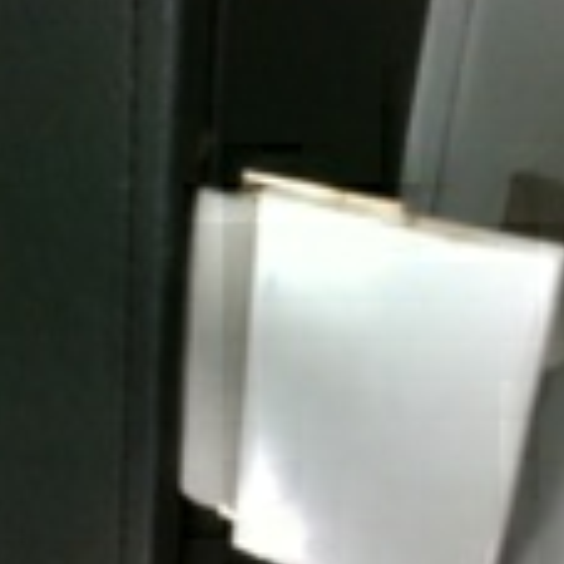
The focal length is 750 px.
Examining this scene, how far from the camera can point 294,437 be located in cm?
8.1

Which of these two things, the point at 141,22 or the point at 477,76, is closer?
the point at 141,22

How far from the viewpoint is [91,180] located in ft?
0.301

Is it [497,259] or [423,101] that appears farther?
[423,101]

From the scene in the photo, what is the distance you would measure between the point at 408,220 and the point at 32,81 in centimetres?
5.2

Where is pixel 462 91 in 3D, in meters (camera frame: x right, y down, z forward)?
(0.028, -0.029, 0.117)

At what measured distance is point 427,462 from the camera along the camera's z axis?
74 millimetres

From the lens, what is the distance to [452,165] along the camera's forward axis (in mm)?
119

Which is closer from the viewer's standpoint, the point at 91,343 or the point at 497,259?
the point at 497,259

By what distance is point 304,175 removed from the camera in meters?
0.097

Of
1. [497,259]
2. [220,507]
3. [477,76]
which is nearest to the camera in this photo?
[497,259]

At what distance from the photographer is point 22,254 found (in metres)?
0.105

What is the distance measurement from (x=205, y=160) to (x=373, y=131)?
0.096 feet

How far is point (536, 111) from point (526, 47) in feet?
0.042

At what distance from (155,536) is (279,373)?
3.7 cm

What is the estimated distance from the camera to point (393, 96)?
0.105 m

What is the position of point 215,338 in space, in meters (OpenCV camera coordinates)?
(-0.008, 0.007, 0.089)

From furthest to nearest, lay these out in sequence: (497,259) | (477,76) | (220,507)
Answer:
(477,76) → (220,507) → (497,259)

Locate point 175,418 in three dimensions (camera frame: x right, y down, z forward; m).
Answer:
(-0.013, 0.017, 0.095)

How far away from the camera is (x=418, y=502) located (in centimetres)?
7.6

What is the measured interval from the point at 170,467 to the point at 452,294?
0.048 m

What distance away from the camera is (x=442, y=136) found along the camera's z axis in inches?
4.57
